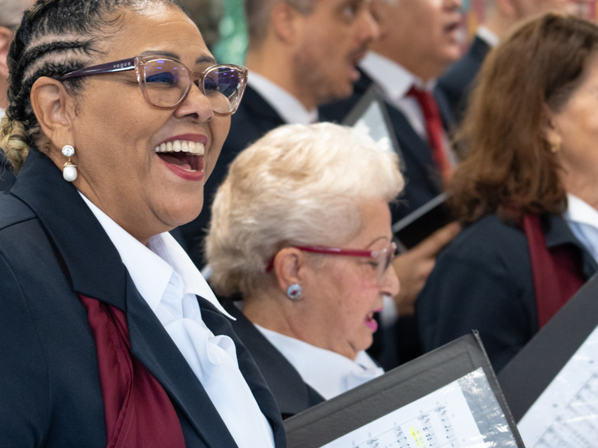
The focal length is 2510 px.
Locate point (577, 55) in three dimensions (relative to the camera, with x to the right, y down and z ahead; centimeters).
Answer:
(64, -39, 580)

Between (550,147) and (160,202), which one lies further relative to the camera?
(550,147)

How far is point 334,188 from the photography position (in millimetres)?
4570

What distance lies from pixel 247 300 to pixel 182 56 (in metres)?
1.70

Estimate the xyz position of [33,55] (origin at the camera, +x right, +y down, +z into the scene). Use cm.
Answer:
(-33, -21, 315)

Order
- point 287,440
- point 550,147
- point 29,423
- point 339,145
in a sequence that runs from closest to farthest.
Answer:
point 29,423
point 287,440
point 339,145
point 550,147

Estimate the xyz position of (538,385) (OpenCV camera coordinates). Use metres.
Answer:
(0.42, 0.28, 4.41)

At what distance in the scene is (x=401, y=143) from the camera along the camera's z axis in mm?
7590

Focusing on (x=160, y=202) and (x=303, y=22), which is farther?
(x=303, y=22)

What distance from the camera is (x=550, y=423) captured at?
434cm

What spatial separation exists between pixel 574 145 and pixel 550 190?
22 centimetres

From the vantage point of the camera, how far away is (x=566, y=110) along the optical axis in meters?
5.75

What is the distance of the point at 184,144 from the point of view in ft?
10.4

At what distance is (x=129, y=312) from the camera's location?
2.93m

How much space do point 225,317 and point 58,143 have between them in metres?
0.42

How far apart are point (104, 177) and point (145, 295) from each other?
0.50 feet

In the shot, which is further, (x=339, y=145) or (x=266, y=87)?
(x=266, y=87)

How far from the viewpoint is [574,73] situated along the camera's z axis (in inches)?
228

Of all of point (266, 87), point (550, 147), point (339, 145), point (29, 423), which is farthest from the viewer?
point (266, 87)

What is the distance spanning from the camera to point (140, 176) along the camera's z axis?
3.09 m

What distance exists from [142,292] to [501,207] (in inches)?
98.9

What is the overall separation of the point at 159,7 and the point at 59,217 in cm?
35

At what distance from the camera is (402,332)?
6.25 metres
